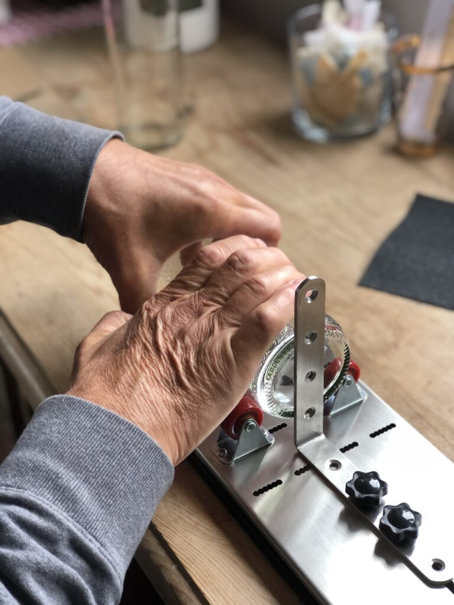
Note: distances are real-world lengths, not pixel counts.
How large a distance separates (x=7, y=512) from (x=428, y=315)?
1.52 feet

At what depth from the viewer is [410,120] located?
987 millimetres

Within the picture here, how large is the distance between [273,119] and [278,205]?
0.77 ft

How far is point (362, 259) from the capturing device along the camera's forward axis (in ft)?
2.75

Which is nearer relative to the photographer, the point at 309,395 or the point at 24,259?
the point at 309,395

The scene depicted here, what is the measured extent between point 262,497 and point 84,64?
3.08 feet

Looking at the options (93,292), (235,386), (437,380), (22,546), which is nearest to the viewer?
(22,546)

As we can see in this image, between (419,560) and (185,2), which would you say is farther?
(185,2)

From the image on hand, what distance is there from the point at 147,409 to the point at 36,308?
12.3 inches

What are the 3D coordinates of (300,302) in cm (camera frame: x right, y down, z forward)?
(5, 0, 52)

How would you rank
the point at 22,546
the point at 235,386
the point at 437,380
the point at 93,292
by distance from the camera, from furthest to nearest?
the point at 93,292, the point at 437,380, the point at 235,386, the point at 22,546

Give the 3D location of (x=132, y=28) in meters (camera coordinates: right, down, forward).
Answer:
(-0.13, -0.39, 1.06)

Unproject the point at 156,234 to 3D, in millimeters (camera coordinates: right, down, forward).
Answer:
(-65, -63, 685)

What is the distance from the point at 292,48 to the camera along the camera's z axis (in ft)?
3.31

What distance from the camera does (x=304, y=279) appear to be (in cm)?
52

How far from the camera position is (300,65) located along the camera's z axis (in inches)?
39.4

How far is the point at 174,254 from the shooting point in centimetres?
70

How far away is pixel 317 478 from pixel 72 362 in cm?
27

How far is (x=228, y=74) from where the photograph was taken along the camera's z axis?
1219mm

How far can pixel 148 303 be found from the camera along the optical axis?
0.60 m

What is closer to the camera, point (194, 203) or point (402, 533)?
point (402, 533)

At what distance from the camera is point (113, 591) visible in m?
0.48

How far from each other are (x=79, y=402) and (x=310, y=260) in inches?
15.1
